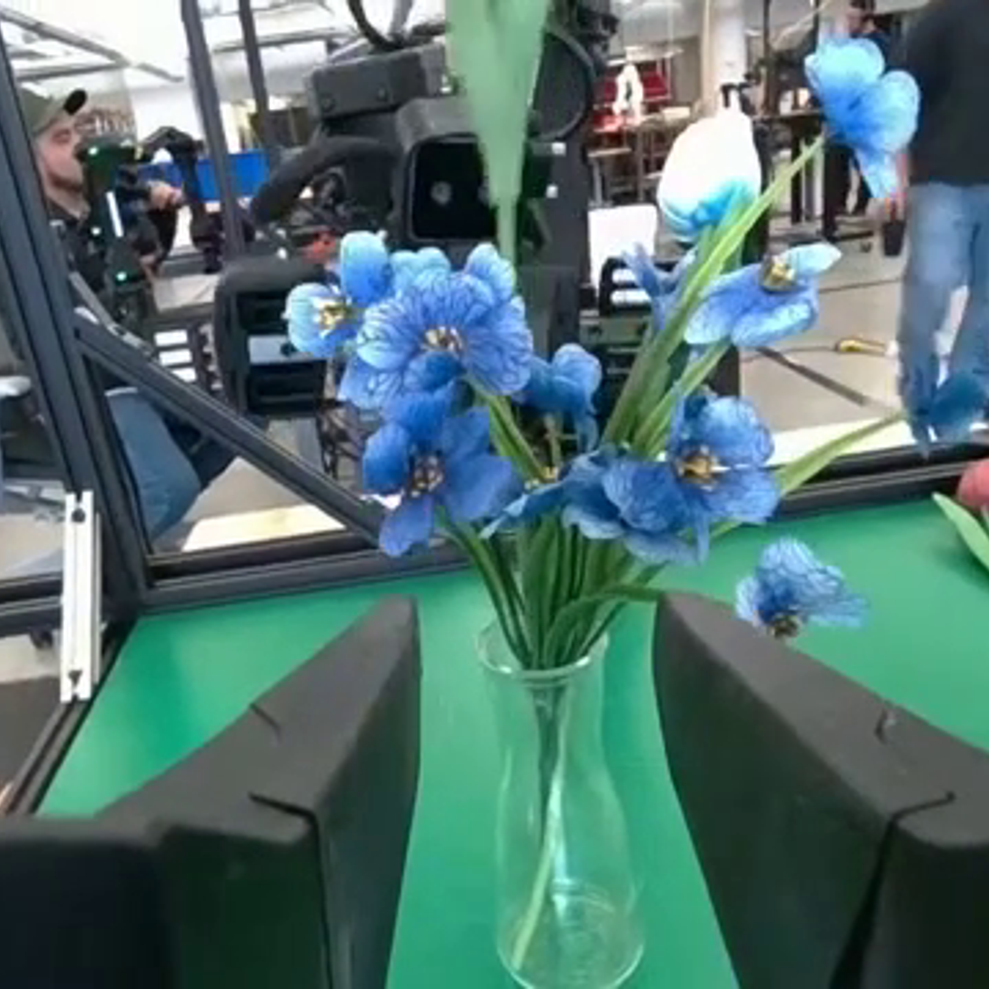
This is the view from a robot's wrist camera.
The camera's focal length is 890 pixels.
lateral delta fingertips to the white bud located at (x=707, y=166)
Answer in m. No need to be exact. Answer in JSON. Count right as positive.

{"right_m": 0.08}

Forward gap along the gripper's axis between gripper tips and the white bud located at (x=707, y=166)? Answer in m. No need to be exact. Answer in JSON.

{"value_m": 0.22}

